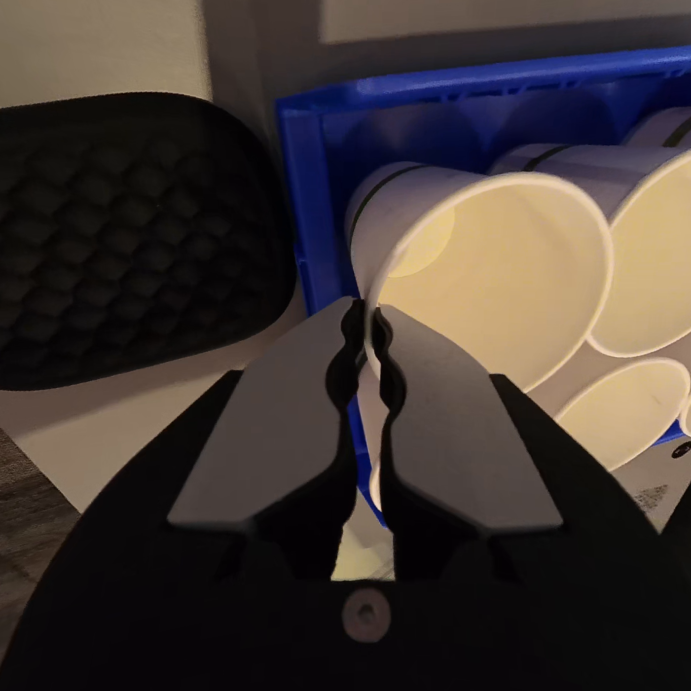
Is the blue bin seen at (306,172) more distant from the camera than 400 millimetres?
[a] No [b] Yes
[a]
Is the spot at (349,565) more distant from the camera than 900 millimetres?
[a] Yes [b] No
[b]
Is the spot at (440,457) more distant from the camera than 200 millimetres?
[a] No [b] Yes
[a]
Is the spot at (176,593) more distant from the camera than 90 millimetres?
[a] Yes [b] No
[b]
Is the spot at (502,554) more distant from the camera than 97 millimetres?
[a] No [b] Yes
[a]
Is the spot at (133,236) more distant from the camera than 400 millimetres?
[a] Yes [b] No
[b]
